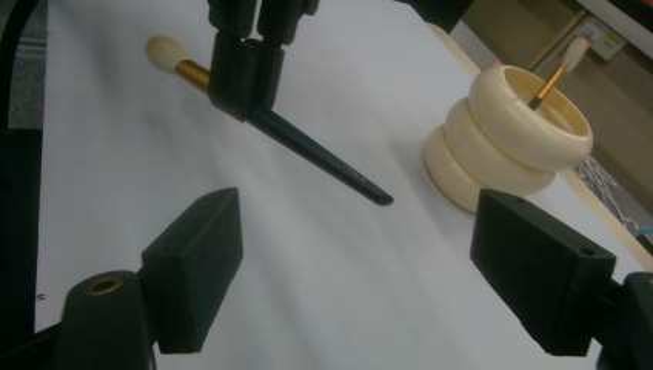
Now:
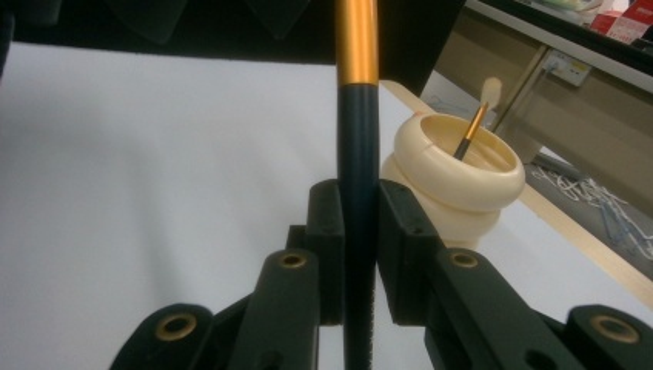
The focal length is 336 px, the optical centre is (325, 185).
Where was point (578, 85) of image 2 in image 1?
[607, 60]
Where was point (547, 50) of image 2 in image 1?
[586, 15]
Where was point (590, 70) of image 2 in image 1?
[624, 45]
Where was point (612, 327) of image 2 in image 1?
on the gripper
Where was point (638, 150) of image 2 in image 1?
[646, 135]
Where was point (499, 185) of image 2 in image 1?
[571, 148]
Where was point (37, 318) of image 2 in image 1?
[141, 209]
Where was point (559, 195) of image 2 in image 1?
hidden
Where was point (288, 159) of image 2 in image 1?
[346, 92]
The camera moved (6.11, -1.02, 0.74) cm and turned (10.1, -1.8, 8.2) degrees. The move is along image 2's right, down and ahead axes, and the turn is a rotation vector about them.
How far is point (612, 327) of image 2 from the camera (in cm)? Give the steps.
Match in image 1: it moves with the camera, so can't triangulate
Depth ≈ 5.3 cm
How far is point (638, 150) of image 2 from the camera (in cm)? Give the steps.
Match in image 1: (646, 135)
Lens distortion: small
With the camera's turn undone = (646, 135) rotated by (-10.1, 1.8, -8.2) degrees = (653, 148)
Disparity in x = 653 - 638 = 15 px
Pixels from centre = 653 - 325 = 328 px
Depth = (focal length × move right - pixels from centre × move ahead) / disparity = (336 × 6.11 - 328 × 0.74) / 15 = (2052.96 - 242.72) / 15 = 1810.24 / 15 = 120.7 cm
